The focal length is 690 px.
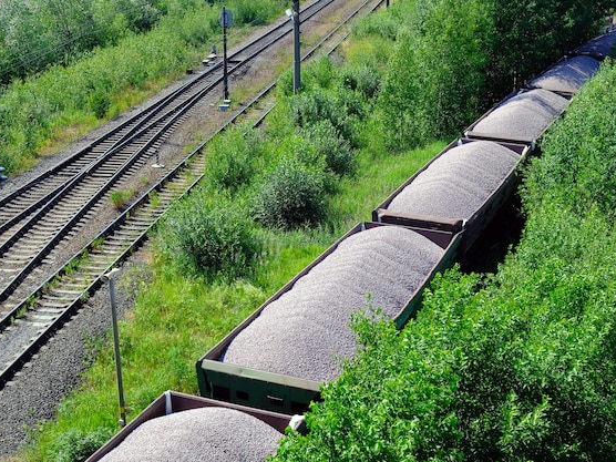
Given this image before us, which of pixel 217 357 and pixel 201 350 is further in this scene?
pixel 201 350

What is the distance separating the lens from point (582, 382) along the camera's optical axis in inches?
295

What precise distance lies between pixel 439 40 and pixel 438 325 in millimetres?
19165

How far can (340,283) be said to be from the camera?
1166 centimetres

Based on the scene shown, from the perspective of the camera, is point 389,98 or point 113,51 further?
point 113,51

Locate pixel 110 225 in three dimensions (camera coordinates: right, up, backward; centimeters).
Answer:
(-553, 15, -1929)

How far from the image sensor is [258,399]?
32.9ft

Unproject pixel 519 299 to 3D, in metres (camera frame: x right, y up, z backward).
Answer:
(2.58, -0.84, -8.37)

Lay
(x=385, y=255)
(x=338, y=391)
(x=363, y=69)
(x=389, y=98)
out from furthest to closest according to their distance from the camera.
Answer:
(x=363, y=69), (x=389, y=98), (x=385, y=255), (x=338, y=391)

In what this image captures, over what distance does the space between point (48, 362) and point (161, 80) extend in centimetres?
2182

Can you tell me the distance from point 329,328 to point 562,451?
4.23 metres

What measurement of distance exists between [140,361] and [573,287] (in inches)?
341

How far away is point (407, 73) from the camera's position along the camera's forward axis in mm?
24098

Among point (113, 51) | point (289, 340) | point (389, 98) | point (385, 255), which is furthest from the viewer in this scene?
point (113, 51)

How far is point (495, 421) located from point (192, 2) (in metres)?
44.5

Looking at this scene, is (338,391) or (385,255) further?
(385,255)

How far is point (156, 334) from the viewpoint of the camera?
14.5 metres

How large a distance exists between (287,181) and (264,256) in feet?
8.84

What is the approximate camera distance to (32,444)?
11.7m

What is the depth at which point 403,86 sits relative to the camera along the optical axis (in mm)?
24271

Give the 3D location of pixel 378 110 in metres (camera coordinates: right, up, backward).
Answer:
(2.68, 4.59, -26.12)

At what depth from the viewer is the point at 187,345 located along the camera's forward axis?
14088 mm

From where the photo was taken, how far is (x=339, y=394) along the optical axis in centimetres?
672
